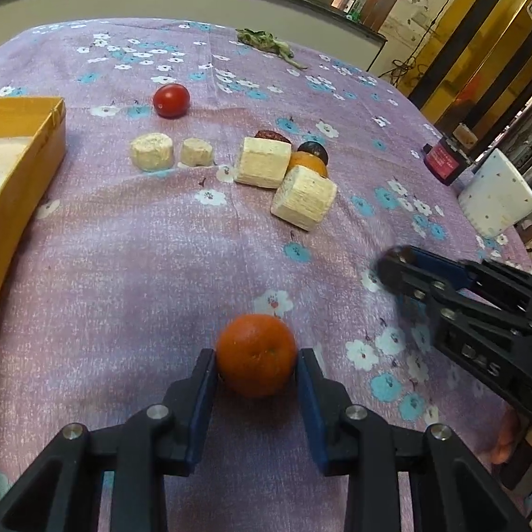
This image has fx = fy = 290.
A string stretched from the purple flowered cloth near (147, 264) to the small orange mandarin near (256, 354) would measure 7 centimeters.
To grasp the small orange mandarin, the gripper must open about 3 centimeters.
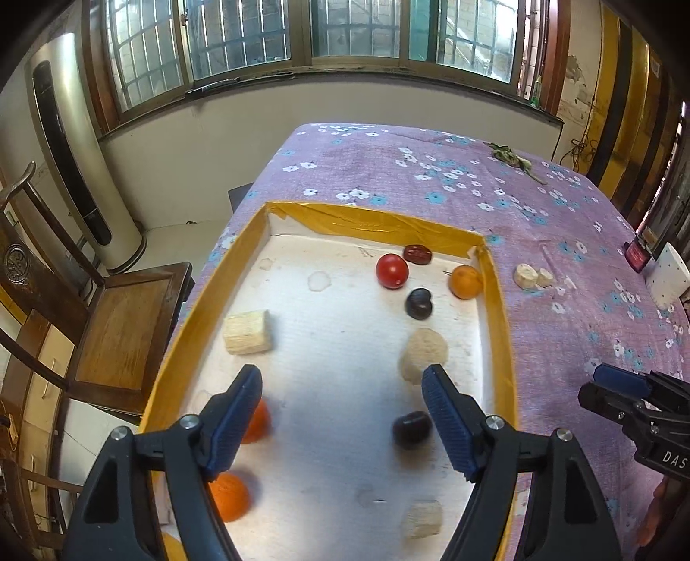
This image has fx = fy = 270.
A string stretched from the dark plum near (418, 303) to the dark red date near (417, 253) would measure 6 centimeters.
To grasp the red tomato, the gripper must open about 3 centimeters.
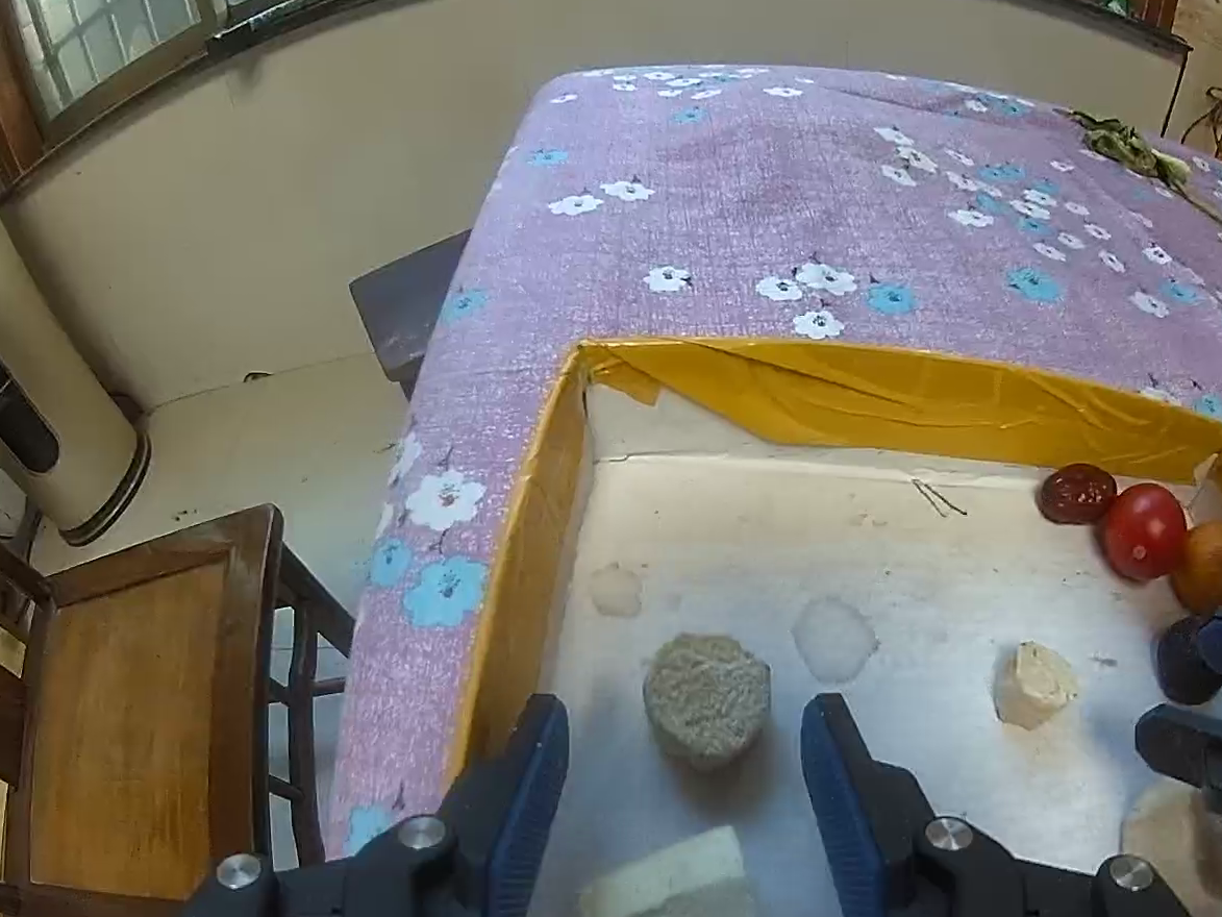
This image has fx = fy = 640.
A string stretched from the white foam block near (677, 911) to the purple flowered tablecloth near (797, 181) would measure 34 centimeters.
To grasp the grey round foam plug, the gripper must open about 3 centimeters.
